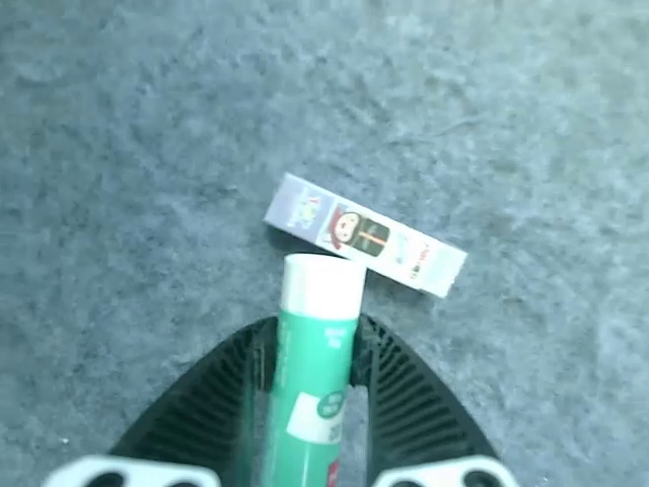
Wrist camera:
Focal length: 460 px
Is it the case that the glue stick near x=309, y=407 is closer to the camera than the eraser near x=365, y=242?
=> Yes
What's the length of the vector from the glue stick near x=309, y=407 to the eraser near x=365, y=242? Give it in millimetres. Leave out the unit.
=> 50
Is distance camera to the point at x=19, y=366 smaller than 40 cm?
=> Yes
